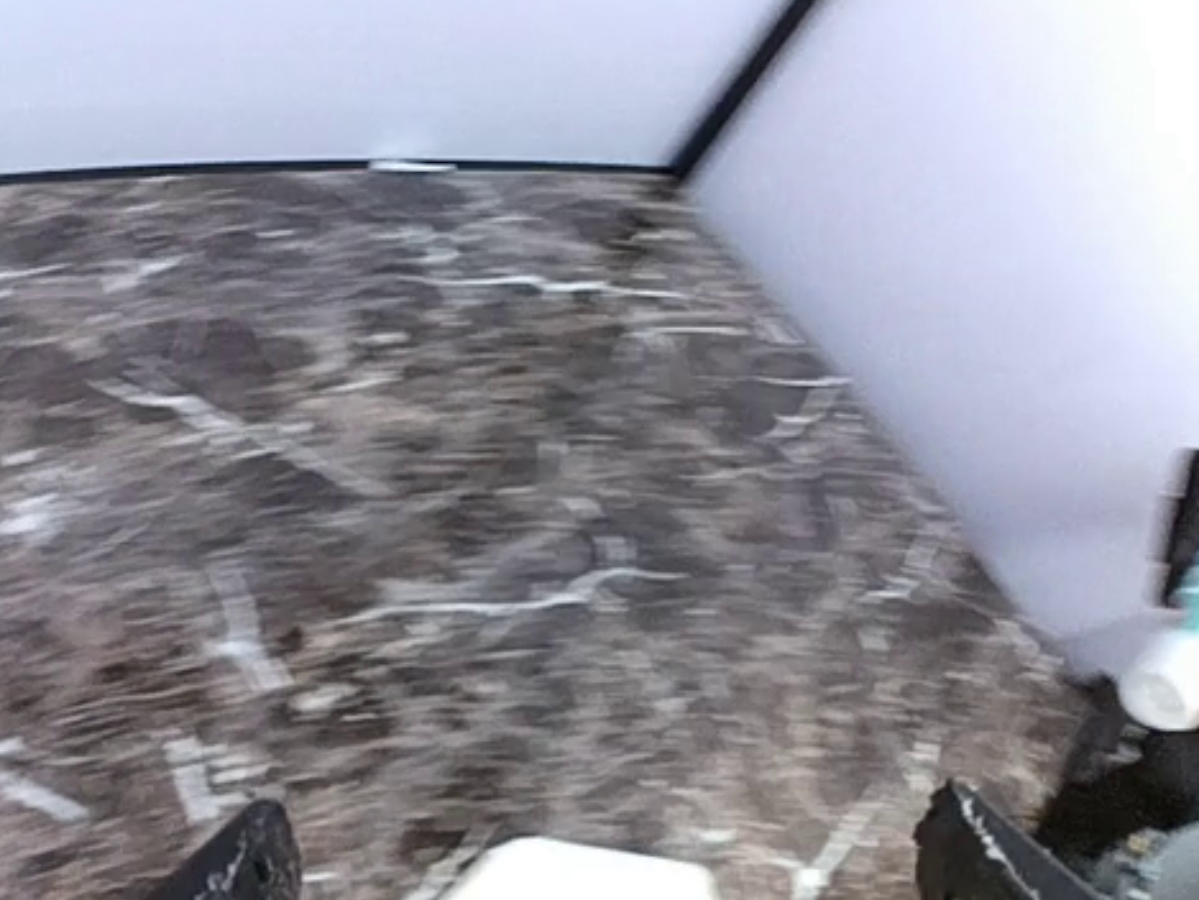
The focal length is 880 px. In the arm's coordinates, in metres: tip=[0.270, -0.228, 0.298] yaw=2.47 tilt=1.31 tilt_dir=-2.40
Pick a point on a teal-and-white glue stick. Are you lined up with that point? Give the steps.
Teal-and-white glue stick: pixel (1172, 686)
Going straight down, the gripper lands: below the picture
Error right in the picture ≈ 0.159 m
Error up in the picture ≈ 0.049 m
Picture right, in the arm's axes = (cos(yaw), sin(yaw)) = (cos(2.47), sin(2.47)) = (-0.783, 0.622)
Picture up, in the arm's axes = (-sin(yaw), cos(yaw)) = (-0.622, -0.783)
Move = error right * picture right + error up * picture up = 0.159 * (-0.783, 0.622) + 0.049 * (-0.622, -0.783) = (-0.155, 0.061) m
New position = tip + move = (0.270, -0.228) + (-0.155, 0.061) = (0.115, -0.167) m
Distance to move = sqrt((-0.155)^2 + 0.061^2) = 0.167 m
Lined up (within 0.02 m)? 0.167 >= 0.02, so no
